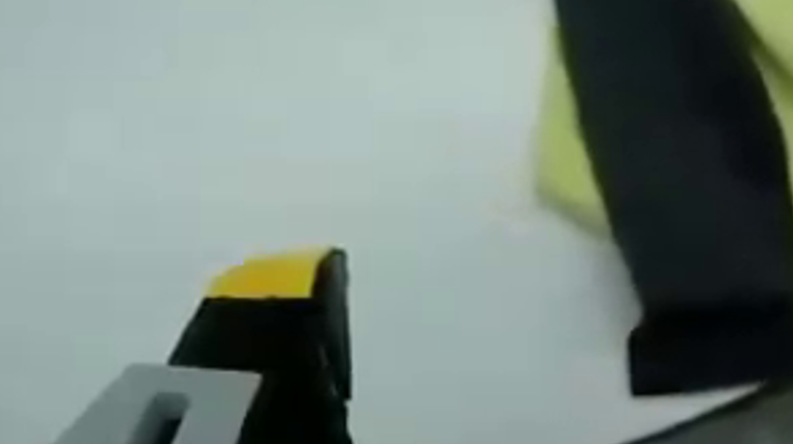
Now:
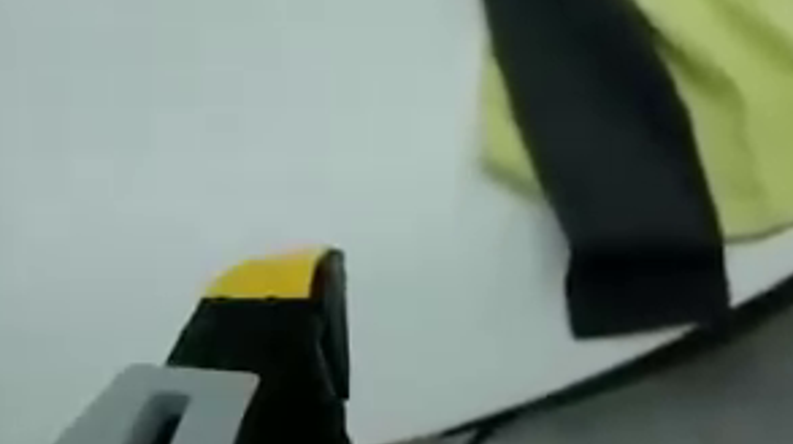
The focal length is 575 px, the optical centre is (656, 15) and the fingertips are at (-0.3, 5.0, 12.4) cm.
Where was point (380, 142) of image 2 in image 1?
[419, 150]
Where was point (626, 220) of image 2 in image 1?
[706, 269]
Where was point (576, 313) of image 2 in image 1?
[637, 370]
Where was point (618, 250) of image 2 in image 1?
[695, 305]
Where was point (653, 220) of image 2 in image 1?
[735, 269]
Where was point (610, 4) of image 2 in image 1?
out of view
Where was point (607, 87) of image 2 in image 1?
[692, 101]
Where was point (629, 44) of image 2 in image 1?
[718, 45]
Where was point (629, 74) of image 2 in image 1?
[717, 83]
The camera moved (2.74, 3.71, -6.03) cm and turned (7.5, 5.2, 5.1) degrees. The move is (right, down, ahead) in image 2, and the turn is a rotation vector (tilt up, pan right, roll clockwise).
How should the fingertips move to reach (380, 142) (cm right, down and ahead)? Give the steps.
In image 1: (419, 150)
Lens distortion: large, but it mostly cancels out here
With the camera's turn undone = (419, 150) rotated by (-7.5, -5.2, -5.1) degrees = (361, 266)
Shift in y = 266 - 142 = 124 px
Pixels from centre = 266 - 15 = 251 px
Depth = (focal length × move down - pixels from centre × move ahead) / shift = (575 × 3.71 - 251 × (-6.03)) / 124 = (2133.25 - (-1513.53)) / 124 = 3646.78 / 124 = 29.4 cm
Right of the camera ≈ -15.7 cm
Down from the camera ≈ 7.2 cm
From the fingertips = (right, down, depth) - fingertips = (-15.7, 7.2, 29.4) - (-0.3, 5.0, 12.4) = (-15.4, 2.2, 17.0) cm
Between the fingers? no
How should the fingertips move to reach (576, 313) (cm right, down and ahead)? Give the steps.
In image 1: (637, 370)
Lens distortion: too large to triangulate
Depth ≈ 26.0 cm
Right of the camera ≈ -4.0 cm
Down from the camera ≈ 15.0 cm
From the fingertips = (right, down, depth) - fingertips = (-4.0, 15.0, 26.0) - (-0.3, 5.0, 12.4) = (-3.7, 10.0, 13.6) cm
Between the fingers? no
